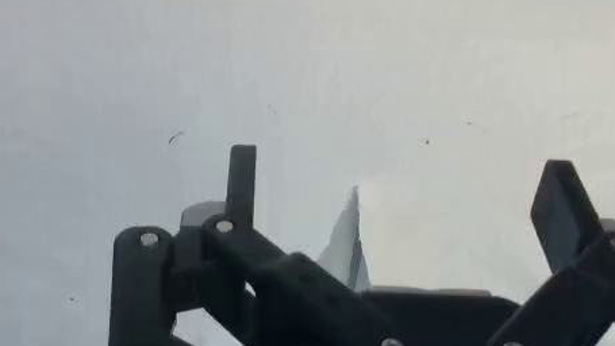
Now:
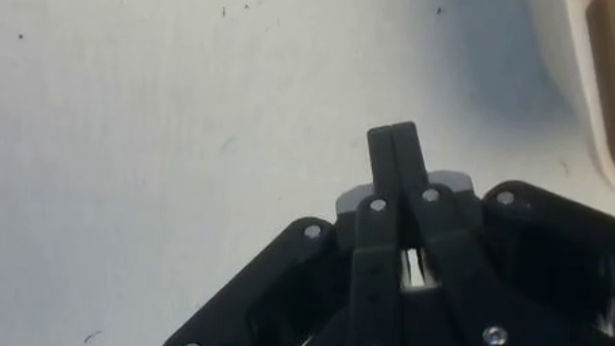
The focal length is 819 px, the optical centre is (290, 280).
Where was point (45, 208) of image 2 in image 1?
[118, 9]
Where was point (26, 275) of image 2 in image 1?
[109, 76]
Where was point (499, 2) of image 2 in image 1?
out of view
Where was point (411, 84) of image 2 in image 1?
out of view
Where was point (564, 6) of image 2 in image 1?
out of view
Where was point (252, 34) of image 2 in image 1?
out of view
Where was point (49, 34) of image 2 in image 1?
out of view
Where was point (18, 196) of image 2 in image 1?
out of view
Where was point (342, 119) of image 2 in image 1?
out of view
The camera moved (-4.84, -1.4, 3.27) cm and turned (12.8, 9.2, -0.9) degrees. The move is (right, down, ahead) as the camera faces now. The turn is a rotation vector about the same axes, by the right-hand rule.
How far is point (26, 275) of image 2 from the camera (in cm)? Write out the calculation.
Same point in image 1: (109, 76)
Lens distortion: small
Without the rotation = (109, 76) rotated by (-12.8, -9.2, 0.9) degrees = (-26, 254)
Disparity in x = -26 − 26 = -52 px
Pixels from centre = -26 − 290 = -316 px
Depth = (focal length × move right − pixels from centre × move ahead) ÷ disparity = (819 × (-4.84) − (-316) × 3.27) ÷ (-52) = (-3963.96 − (-1033.32)) ÷ (-52) = -2930.64 ÷ (-52) = 56.4 cm
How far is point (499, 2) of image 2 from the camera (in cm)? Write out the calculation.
Same point in image 1: out of view, so can't triangulate
Estimated depth ≈ 49.5 cm
